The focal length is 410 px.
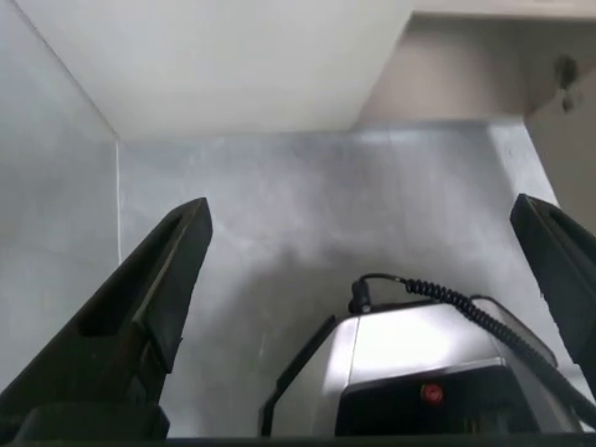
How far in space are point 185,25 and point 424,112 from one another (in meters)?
0.496

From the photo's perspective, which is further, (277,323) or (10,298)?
(277,323)

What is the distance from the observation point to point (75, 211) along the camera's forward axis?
0.618m

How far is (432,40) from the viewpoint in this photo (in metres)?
0.781

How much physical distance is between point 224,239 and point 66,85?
370 mm

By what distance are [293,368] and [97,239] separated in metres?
0.390

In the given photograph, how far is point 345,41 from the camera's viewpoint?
1.505ft

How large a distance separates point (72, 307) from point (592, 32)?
901 millimetres

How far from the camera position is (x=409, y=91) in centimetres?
76.2

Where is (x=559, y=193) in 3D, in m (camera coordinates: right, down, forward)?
(0.512, -0.060, 0.744)

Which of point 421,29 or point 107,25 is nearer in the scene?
point 107,25

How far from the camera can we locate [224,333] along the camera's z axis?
760 mm

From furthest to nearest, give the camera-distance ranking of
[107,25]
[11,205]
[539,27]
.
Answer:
[539,27] > [11,205] > [107,25]

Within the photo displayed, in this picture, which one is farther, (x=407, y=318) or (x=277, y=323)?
(x=277, y=323)

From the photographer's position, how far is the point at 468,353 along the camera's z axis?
537 millimetres

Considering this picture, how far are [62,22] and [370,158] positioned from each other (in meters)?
0.591

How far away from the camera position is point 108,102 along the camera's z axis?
54.5cm

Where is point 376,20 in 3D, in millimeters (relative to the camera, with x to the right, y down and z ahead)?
(85, -218, 427)

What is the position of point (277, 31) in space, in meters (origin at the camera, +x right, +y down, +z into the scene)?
(-0.021, -0.204, 0.432)

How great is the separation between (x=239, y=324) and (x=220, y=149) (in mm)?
343

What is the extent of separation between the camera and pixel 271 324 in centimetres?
76.7

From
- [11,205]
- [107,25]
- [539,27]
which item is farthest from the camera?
[539,27]

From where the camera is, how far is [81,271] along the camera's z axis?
0.629 m
